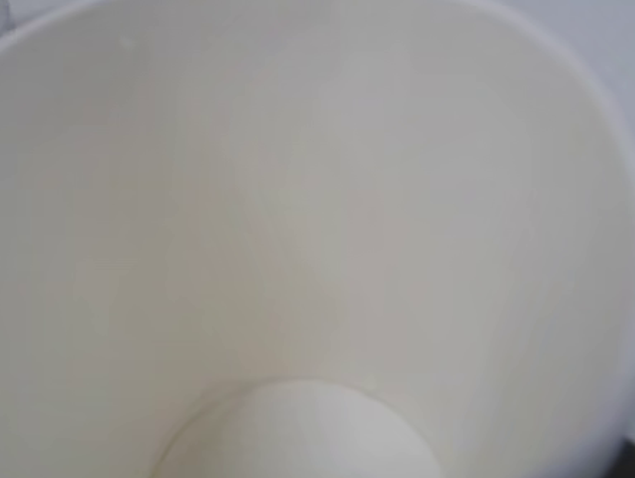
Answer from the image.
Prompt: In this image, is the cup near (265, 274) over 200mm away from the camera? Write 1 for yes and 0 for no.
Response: 0

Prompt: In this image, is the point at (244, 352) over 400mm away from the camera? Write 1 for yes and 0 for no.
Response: 0

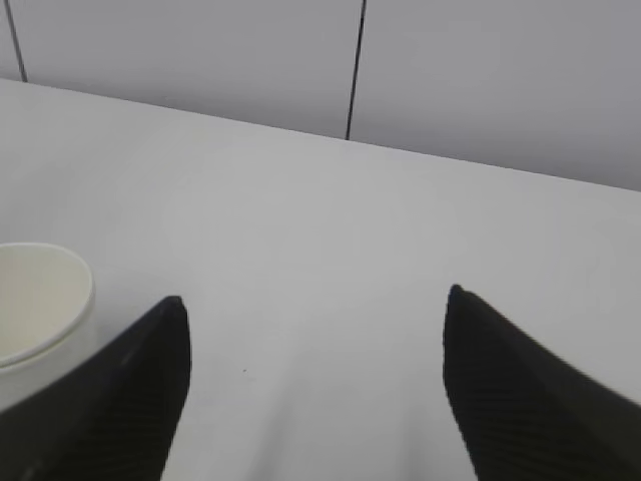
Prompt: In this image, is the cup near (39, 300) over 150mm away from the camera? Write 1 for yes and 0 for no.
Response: 1

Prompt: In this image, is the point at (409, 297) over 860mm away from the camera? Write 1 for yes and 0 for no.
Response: 0

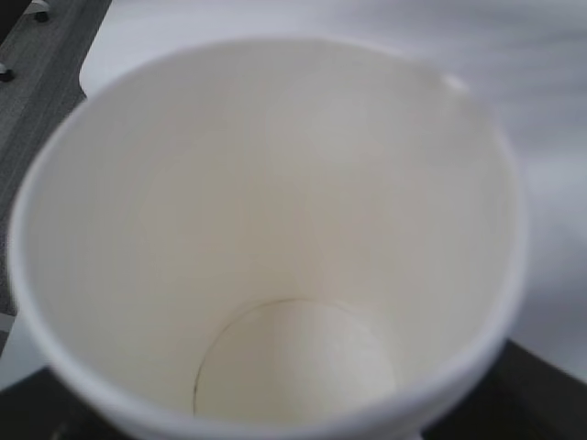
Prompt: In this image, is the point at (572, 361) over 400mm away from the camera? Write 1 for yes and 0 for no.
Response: 0

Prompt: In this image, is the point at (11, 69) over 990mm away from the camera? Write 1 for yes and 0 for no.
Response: 1

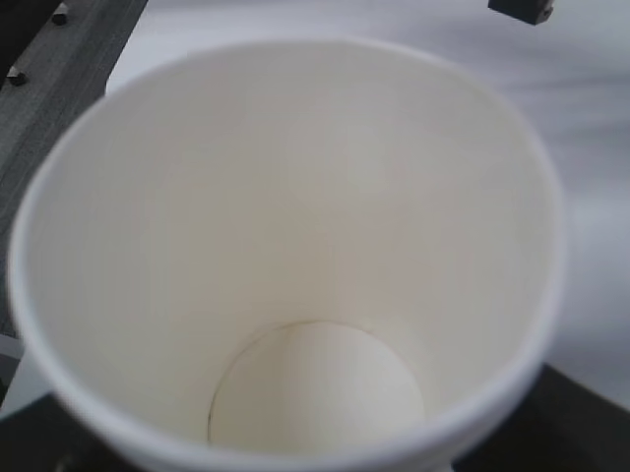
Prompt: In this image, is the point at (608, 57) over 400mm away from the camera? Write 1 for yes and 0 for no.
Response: 0

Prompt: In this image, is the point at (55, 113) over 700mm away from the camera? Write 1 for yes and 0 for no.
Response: 1

